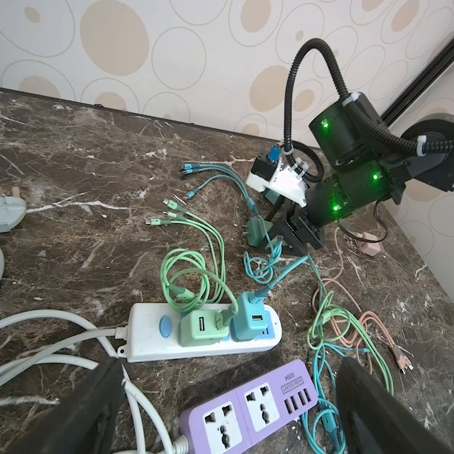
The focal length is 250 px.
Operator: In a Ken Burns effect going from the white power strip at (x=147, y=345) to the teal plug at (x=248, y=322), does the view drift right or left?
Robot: right
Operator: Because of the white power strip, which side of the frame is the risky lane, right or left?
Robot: left
